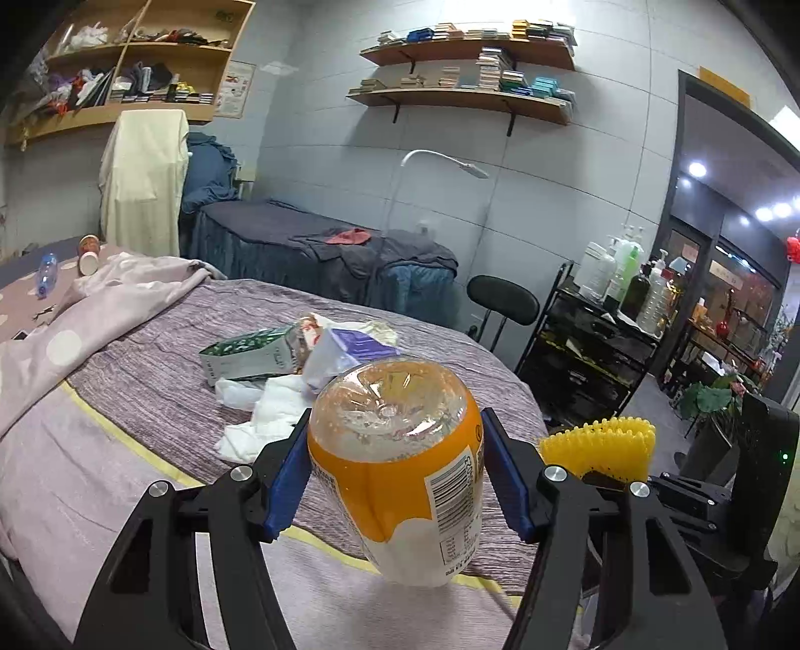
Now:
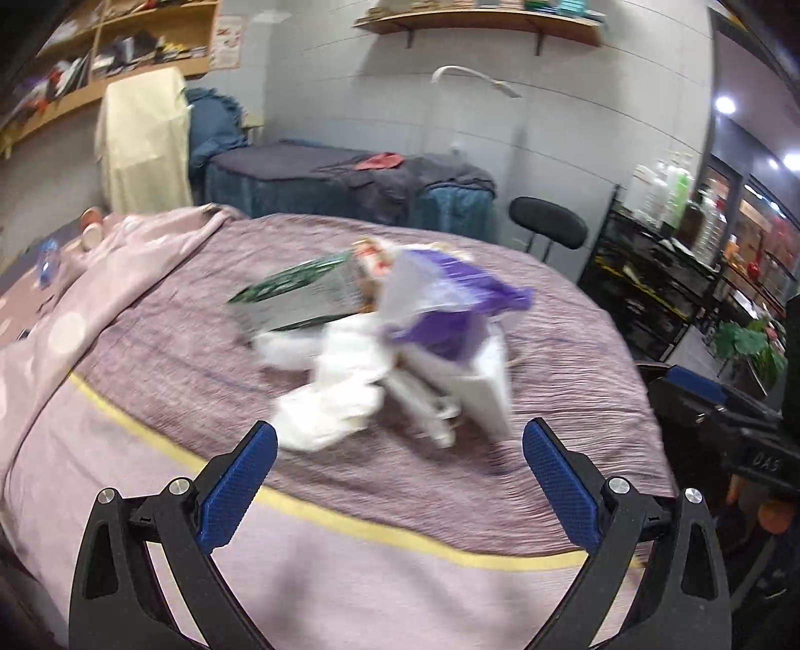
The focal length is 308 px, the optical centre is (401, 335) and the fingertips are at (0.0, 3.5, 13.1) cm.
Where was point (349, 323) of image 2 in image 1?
[283, 380]
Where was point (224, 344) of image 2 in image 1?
[192, 385]
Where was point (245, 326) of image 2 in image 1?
[210, 373]
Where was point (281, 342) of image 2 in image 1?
[235, 389]
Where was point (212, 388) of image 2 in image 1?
[180, 415]
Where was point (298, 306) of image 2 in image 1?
[251, 364]
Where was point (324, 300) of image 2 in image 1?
[269, 361]
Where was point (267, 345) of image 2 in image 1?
[224, 390]
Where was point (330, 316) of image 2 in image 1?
[273, 374]
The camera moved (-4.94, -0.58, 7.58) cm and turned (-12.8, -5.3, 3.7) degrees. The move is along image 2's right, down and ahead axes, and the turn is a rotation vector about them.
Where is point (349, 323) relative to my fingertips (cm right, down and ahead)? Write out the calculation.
In image 1: (283, 380)
Lens distortion: too large to triangulate
Depth ~ 22.5 cm
Right of the camera = (x - centre x) * depth / focal length = (349 - 401) * 22.5 / 308 = -3.8 cm
Down from the camera = (y - centre y) * depth / focal length = (323 - 335) * 22.5 / 308 = -0.9 cm
From the fingertips = (right, down, depth) - fingertips = (-3.8, -0.9, 22.5) - (0.0, 3.5, 13.1) = (-3.8, -4.4, 9.4) cm
Is that point where the fingertips would close? no
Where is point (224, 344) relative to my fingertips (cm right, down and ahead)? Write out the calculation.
In image 1: (192, 385)
Lens distortion: too large to triangulate
Depth ~ 26.7 cm
Right of the camera ~ -17.5 cm
Down from the camera ~ 0.9 cm
From the fingertips = (right, down, depth) - fingertips = (-17.5, 0.9, 26.7) - (0.0, 3.5, 13.1) = (-17.5, -2.6, 13.6) cm
Is that point where the fingertips would close? no
